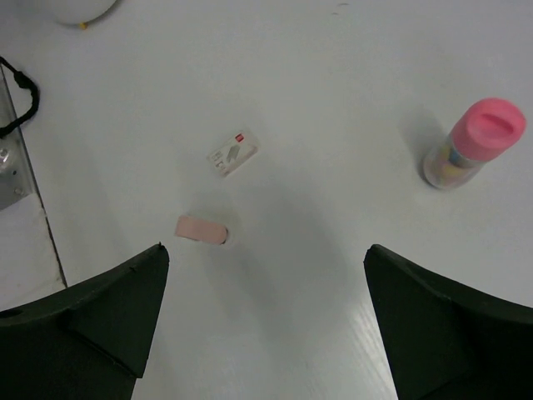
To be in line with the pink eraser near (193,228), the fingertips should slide 83 mm left.
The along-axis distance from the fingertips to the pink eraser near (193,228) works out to 136 mm.
